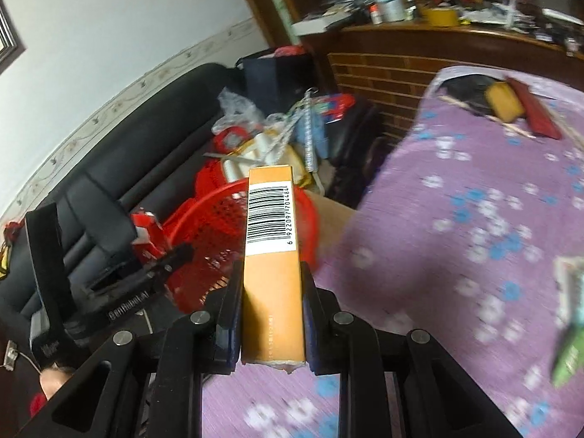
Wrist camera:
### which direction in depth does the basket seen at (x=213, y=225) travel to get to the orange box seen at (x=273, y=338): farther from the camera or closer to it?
Closer

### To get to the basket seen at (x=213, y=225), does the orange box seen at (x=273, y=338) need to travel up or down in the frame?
Up

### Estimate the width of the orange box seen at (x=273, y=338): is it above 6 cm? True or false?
False

